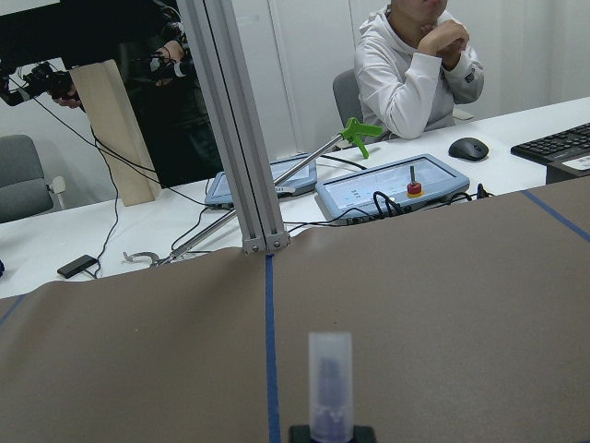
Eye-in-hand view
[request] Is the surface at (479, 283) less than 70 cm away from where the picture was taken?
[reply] Yes.
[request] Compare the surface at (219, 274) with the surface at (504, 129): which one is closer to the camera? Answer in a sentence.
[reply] Between the surface at (504, 129) and the surface at (219, 274), the nearer to the camera turns out to be the surface at (219, 274).
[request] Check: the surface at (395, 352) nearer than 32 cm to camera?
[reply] No.
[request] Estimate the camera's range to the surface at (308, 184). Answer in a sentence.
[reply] Along the camera's viewing axis, the surface at (308, 184) is 105.7 cm out.
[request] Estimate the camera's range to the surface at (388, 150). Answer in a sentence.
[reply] The depth at the surface at (388, 150) is 122.7 cm.
